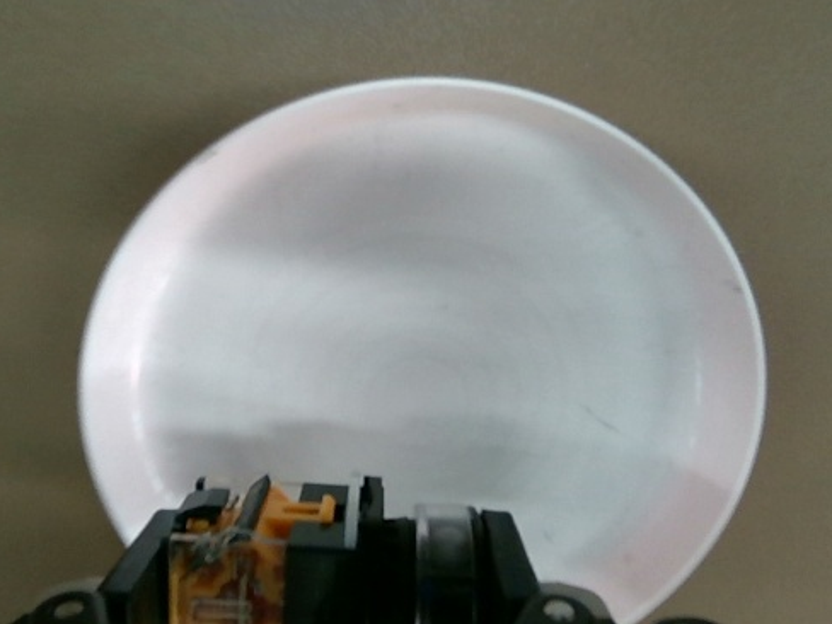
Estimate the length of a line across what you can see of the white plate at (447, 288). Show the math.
True size ~ 17.4 cm
Edge pixels: (105, 278), (762, 389)
Size in the image = sqrt((762 - 105)**2 + (389 - 278)**2) = 666 px
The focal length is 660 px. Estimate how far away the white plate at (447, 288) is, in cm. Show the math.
Depth = focal length * true size / size in the image = 660 * 17.4 / 666 = 17.2 cm
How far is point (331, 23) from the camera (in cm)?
16.7
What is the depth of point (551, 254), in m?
0.183
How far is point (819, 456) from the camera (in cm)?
20.6
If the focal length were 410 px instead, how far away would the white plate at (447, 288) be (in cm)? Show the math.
Depth = focal length * true size / size in the image = 410 * 17.4 / 666 = 10.7 cm
